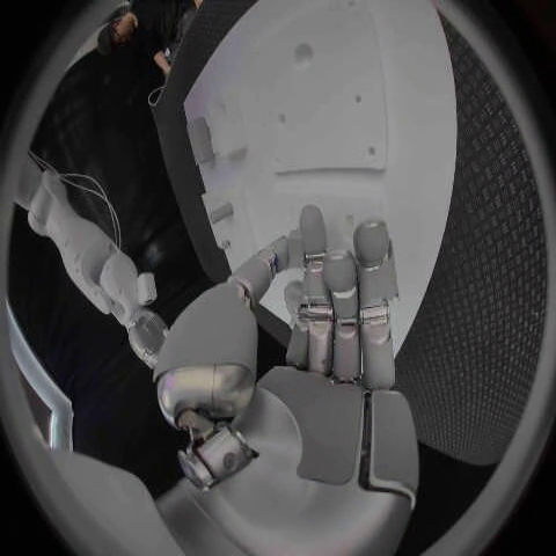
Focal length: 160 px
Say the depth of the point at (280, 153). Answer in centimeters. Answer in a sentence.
The range from the camera to the point at (280, 153) is 13.7 cm.
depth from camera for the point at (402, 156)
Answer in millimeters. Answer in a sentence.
From the lens, the point at (402, 156) is about 77 mm away.
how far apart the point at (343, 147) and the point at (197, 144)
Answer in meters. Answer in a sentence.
distance from the point at (343, 147) to the point at (197, 144) is roughly 0.205 m
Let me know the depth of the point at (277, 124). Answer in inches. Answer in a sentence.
From the lens, the point at (277, 124) is about 4.9 in away.
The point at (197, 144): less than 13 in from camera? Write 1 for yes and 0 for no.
1
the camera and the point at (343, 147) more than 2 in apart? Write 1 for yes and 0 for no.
1
